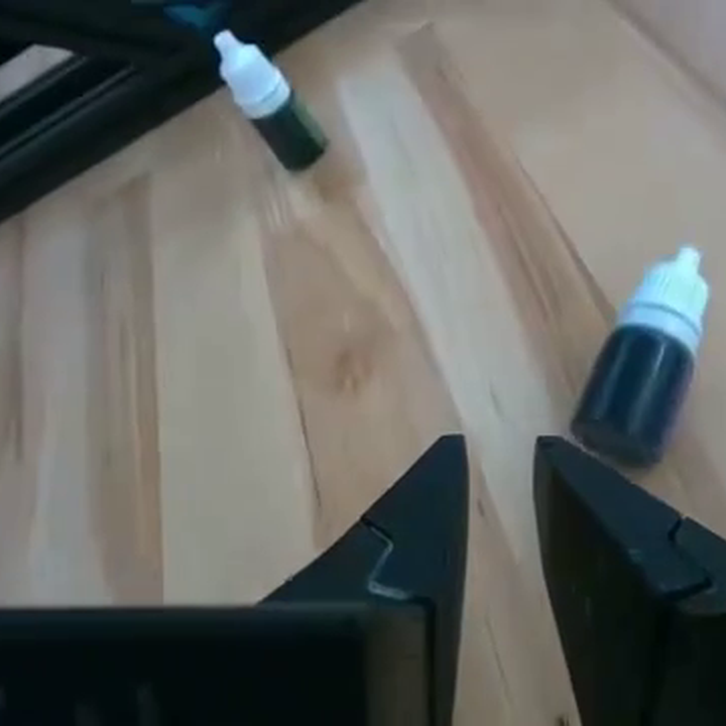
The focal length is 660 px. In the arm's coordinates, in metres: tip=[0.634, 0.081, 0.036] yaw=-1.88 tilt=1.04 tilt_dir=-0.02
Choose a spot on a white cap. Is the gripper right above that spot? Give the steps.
White cap: pixel (670, 297)
Spot straight below the gripper: (572, 535)
Gap right in the picture ≈ 0.029 m
Gap up in the picture ≈ 0.041 m
Picture right, in the arm's axes = (cos(yaw), sin(yaw)) = (cos(-1.88), sin(-1.88)) = (-0.304, -0.953)
Picture up, in the arm's axes = (-sin(yaw), cos(yaw)) = (0.953, -0.304)
Move = gap right * picture right + gap up * picture up = 0.029 * (-0.304, -0.953) + 0.041 * (0.953, -0.304) = (0.030, -0.040) m
New position = tip + move = (0.634, 0.081) + (0.030, -0.040) = (0.664, 0.041) m
Distance to move = sqrt(0.030^2 + (-0.040)^2) = 0.050 m
Lined up (within 0.02 m)? 0.050 >= 0.02, so no
